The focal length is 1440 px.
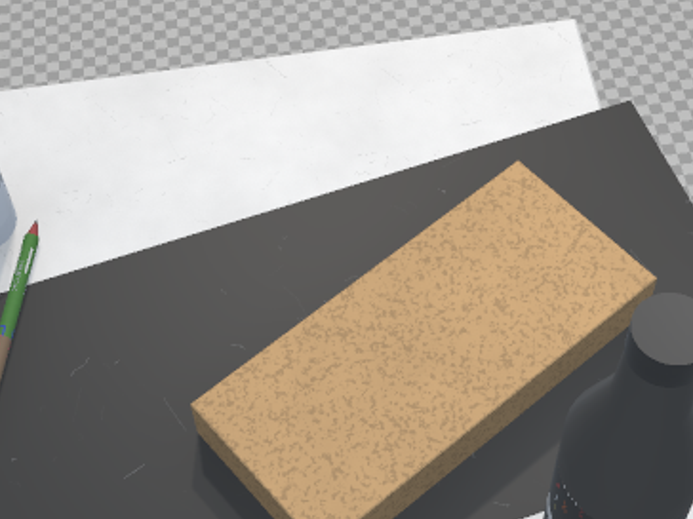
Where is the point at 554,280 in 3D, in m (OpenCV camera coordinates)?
(0.109, 0.011, 0.762)

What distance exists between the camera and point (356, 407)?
725mm

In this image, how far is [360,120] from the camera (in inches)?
34.12

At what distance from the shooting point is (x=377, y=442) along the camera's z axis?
71.5cm

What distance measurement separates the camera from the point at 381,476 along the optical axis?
0.705 m

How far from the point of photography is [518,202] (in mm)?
789

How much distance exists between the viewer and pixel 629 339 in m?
0.525

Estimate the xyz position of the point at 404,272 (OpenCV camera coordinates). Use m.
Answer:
(0.031, 0.007, 0.767)

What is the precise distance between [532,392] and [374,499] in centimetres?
10.6

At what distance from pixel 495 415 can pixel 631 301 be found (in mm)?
96

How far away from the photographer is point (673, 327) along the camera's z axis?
1.707ft

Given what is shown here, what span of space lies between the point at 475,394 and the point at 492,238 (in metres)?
0.095

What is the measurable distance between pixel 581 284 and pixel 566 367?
0.045 meters

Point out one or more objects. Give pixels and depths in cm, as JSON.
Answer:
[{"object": "bottle", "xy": [629, 466], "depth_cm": 57.0}, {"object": "pen", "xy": [4, 331], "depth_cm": 78.5}, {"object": "box", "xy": [419, 362], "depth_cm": 73.8}]

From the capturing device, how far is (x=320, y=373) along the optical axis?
73.6 centimetres
